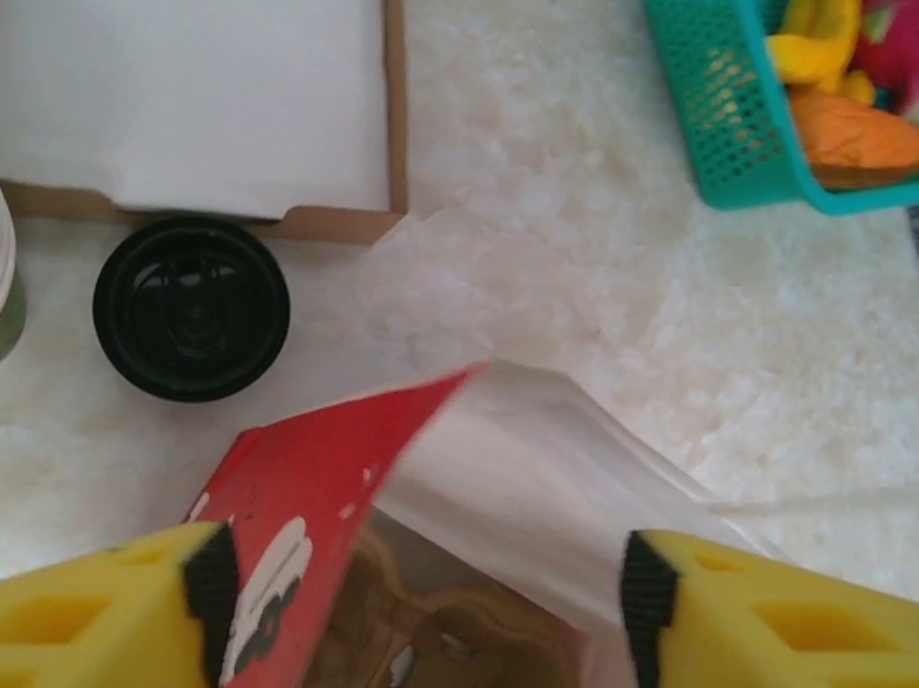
Input: Is the claw currently positioned left of the black round lid?
a. Yes
b. No
Output: b
Input: gripper close to the cardboard box near [74, 205]: should it move right or left to line up?
a. left
b. right
Output: a
